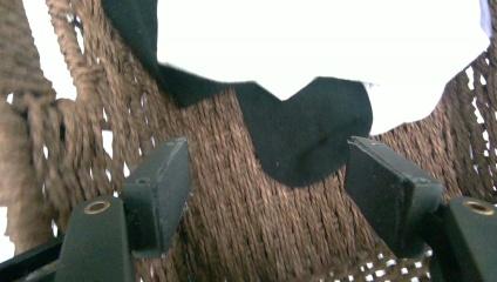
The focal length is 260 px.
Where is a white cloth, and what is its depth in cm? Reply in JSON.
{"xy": [317, 40], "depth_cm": 16.2}
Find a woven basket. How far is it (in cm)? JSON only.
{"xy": [235, 234], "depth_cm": 18.6}
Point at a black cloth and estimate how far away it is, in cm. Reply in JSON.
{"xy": [305, 141], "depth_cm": 17.8}
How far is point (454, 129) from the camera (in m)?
0.200
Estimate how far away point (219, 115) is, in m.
0.183
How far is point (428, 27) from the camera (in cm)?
16.4
